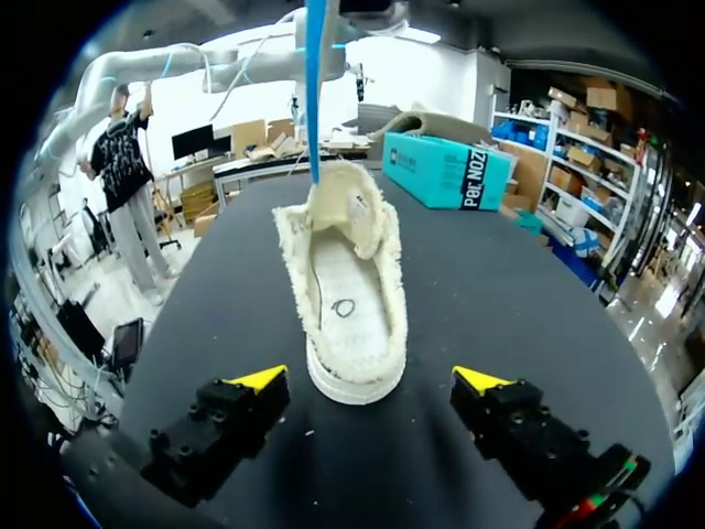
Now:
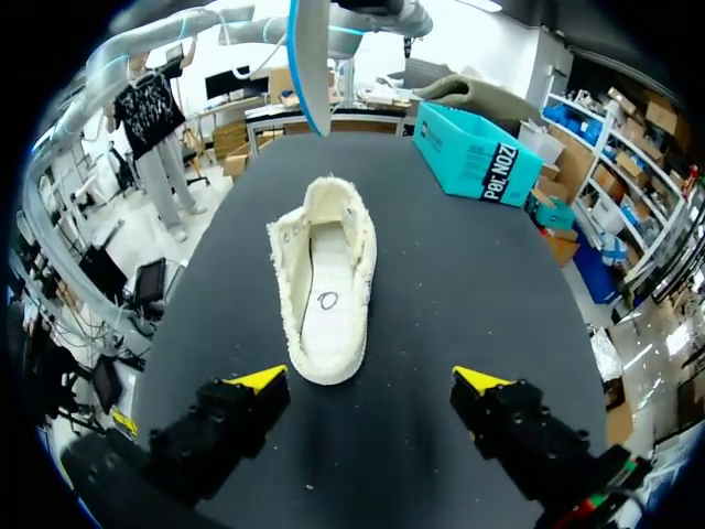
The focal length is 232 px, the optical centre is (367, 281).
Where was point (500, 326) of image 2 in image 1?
[524, 306]
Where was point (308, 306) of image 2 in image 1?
[323, 316]
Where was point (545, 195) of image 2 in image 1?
[510, 209]
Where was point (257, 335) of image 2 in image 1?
[260, 360]
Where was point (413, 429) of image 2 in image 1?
hidden
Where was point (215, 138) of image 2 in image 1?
[183, 201]
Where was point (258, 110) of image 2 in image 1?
[226, 165]
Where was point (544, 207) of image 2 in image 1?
[511, 219]
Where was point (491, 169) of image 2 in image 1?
[467, 175]
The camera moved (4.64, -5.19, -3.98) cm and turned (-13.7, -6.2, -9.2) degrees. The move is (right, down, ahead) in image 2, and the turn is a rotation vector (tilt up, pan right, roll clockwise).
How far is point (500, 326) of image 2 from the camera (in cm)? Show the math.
Match in image 1: (524, 306)
Lens distortion: too large to triangulate
Depth ≈ 27.0 cm
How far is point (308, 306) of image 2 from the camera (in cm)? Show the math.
Match in image 1: (323, 316)
Lens distortion: small
With the camera's turn undone = (323, 316) rotated by (13.7, 6.2, 9.2) degrees = (348, 255)
Disparity in y = 255 − 306 = -51 px
Pixels from centre = 255 − 281 = -26 px
Depth = (focal length × move down − pixels from centre × move ahead) / disparity = (232 × (-5.19) − (-26) × (-3.98)) / (-51) = (-1204.08 − 103.48) / (-51) = -1307.56 / (-51) = 25.6 cm
